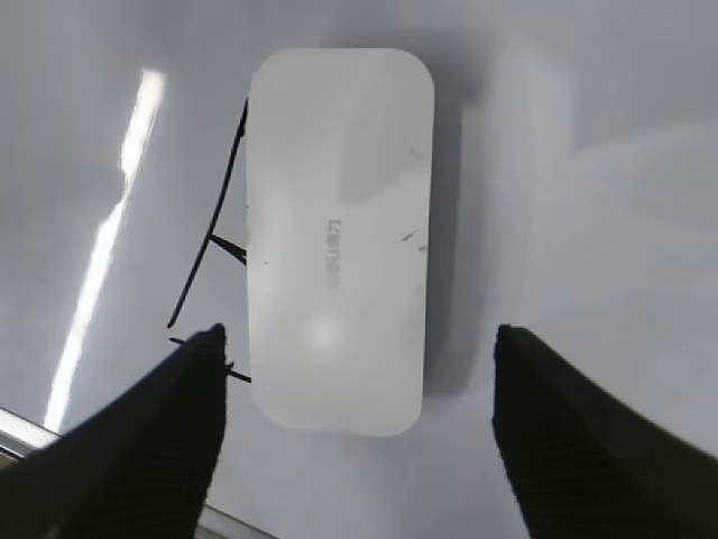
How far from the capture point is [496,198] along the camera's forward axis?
199 mm

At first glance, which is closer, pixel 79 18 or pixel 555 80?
pixel 555 80

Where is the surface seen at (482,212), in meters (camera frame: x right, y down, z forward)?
(0.044, -0.013, 0.201)

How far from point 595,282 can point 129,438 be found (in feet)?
0.553

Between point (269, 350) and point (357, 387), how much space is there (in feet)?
0.105

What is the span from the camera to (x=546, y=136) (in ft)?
0.630

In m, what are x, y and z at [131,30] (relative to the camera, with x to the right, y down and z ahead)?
(-0.087, -0.082, 0.210)

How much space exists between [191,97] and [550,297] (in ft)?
0.505

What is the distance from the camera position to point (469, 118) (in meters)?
0.195

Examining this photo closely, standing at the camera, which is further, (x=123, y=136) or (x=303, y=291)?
(x=123, y=136)

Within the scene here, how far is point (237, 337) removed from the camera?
0.737ft

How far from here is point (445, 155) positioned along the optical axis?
19.9cm

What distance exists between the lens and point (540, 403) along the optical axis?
0.318 feet

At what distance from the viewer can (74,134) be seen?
0.726 ft

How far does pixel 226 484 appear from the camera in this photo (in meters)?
0.238

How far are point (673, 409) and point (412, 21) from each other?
0.168 meters
